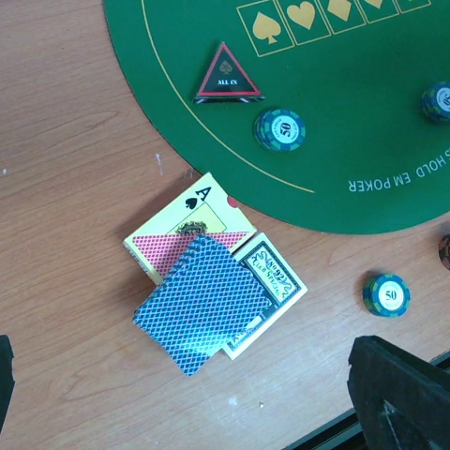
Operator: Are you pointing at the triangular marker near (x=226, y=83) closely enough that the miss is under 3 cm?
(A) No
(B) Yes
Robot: A
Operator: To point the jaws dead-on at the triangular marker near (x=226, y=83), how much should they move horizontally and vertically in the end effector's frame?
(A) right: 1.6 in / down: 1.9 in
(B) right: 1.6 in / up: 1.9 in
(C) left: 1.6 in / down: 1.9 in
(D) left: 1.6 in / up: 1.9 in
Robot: B
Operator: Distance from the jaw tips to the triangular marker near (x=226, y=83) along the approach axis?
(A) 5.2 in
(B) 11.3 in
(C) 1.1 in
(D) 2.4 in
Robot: B
